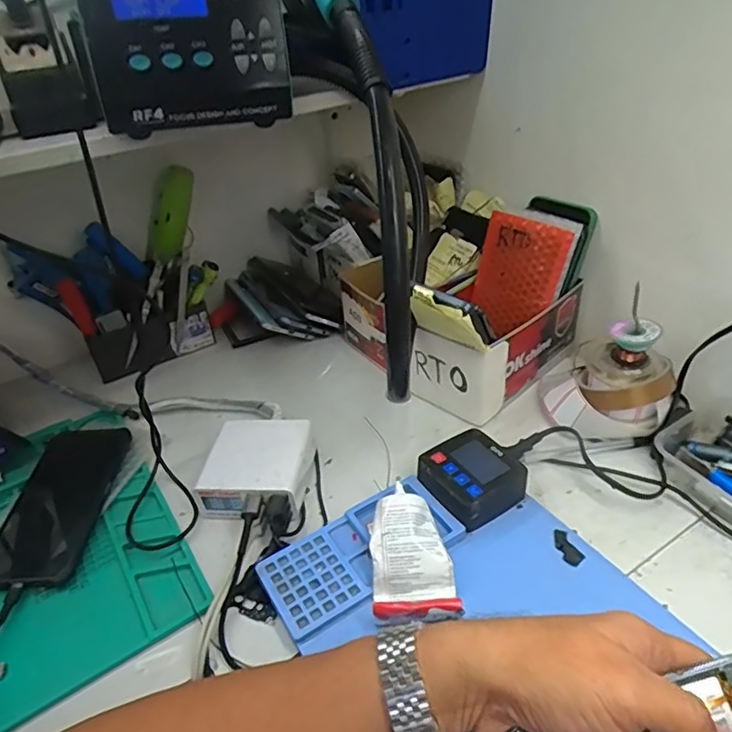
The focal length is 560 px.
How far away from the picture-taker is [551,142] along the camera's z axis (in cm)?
60.6

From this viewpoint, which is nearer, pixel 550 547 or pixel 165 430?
pixel 550 547

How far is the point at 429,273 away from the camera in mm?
638

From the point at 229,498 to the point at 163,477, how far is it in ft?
0.286

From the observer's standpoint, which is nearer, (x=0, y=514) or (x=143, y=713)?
(x=143, y=713)

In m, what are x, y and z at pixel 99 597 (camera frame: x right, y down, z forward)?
(-0.206, 0.178, 0.434)

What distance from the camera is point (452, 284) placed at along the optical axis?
616 mm

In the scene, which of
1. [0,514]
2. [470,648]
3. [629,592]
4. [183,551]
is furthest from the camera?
[0,514]

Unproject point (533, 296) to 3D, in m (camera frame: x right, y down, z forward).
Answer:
(0.166, -0.068, 0.556)

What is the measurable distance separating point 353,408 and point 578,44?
0.439 m

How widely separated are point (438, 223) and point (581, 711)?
1.776 feet

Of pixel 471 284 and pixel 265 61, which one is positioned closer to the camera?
pixel 265 61

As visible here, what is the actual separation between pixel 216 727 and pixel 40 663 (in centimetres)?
18.5

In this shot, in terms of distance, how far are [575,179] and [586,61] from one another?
11.4 centimetres

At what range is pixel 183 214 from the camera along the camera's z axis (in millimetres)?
686

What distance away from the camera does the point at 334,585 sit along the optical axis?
407 millimetres

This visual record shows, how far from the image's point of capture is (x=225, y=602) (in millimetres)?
405

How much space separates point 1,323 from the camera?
66.7cm

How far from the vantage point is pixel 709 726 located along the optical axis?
0.254 metres

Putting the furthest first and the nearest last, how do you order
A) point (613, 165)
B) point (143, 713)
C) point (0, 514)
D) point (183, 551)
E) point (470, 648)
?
point (613, 165) → point (0, 514) → point (183, 551) → point (143, 713) → point (470, 648)

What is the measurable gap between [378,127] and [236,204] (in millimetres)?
407

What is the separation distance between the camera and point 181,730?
291mm

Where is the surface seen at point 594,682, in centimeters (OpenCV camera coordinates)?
(10.3, 14.4, 25.4)
